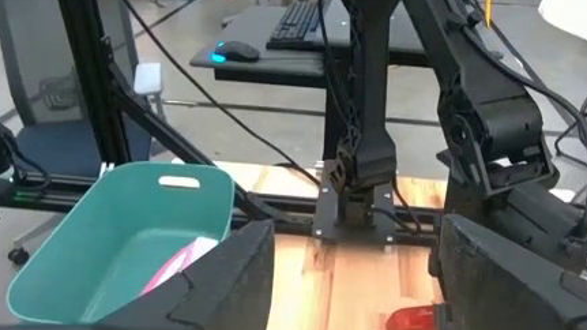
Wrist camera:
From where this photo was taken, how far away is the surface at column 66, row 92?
Roughly 1.85 metres.
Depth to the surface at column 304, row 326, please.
Roughly 0.56 metres.
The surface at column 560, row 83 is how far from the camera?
Roughly 3.31 metres.
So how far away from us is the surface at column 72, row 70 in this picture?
Roughly 1.81 metres.
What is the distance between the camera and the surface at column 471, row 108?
Roughly 0.35 metres.
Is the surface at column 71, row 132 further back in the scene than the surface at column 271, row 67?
Yep.
